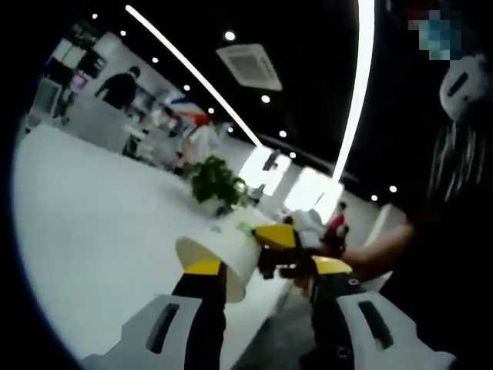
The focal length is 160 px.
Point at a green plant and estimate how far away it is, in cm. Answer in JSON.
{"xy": [214, 181], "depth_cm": 76.7}
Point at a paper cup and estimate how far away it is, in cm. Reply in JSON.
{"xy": [228, 242], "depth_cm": 12.0}
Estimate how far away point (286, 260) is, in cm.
23.3
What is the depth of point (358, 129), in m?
2.696
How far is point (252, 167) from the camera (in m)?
5.614
